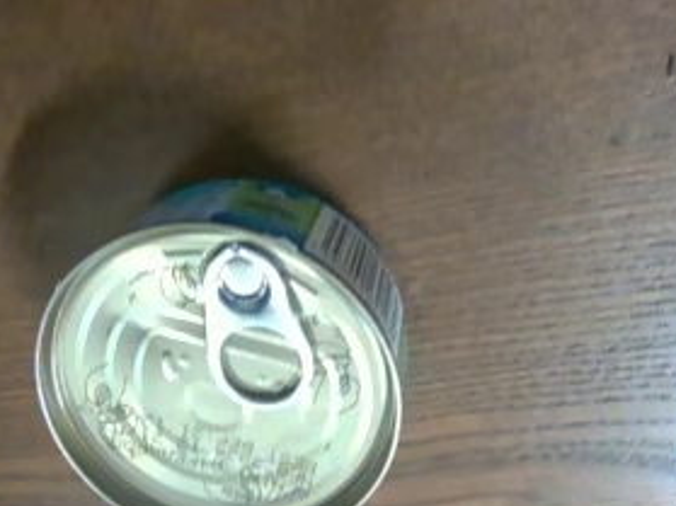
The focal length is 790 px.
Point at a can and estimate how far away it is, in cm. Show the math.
Position in the image: (221, 345)
Edge pixels: (37, 363), (403, 363)
Span in pixels = 403 − 37 = 366 px
Real span ≈ 7.5 cm
Distance = focal length × real span / span in pixels = 790 × 7.5 / 366 = 16.2 cm
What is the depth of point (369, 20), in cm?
16.4
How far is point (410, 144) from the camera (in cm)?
17.1
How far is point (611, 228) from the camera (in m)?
0.172
